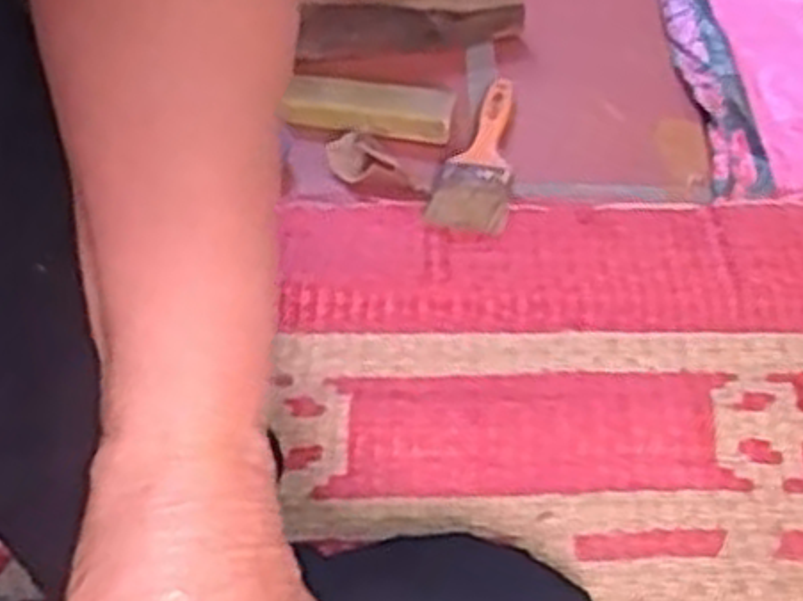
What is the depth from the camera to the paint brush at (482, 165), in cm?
80.1
